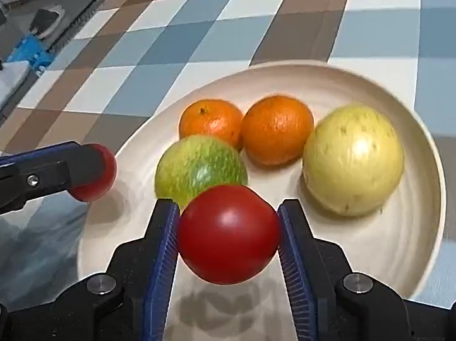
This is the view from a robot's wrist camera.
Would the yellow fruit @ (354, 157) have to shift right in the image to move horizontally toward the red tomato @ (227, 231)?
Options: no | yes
no
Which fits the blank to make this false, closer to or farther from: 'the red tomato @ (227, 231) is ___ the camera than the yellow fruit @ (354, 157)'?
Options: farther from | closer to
farther from
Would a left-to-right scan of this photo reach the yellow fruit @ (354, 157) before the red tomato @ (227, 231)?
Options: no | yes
no
